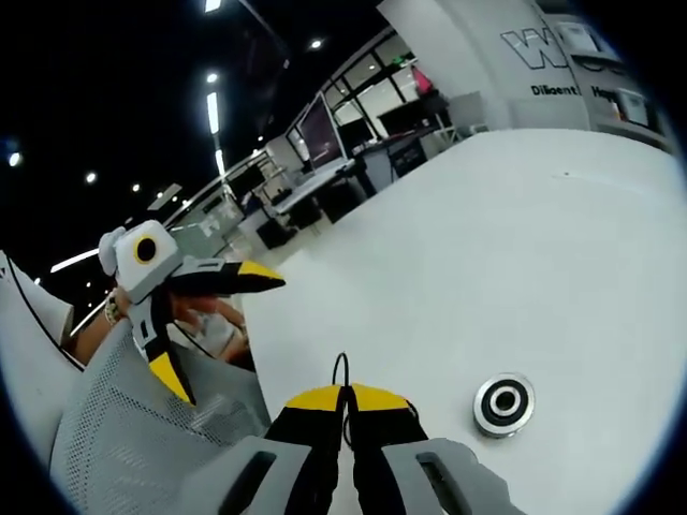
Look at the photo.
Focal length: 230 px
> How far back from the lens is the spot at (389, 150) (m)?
1.836 meters
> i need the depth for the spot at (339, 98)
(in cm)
340.8 centimeters
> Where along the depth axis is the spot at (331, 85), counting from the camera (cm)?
325.4 centimeters
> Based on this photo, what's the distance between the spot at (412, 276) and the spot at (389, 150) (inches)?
76.9 inches
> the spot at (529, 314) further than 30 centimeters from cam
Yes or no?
No
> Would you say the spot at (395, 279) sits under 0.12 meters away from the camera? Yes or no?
No
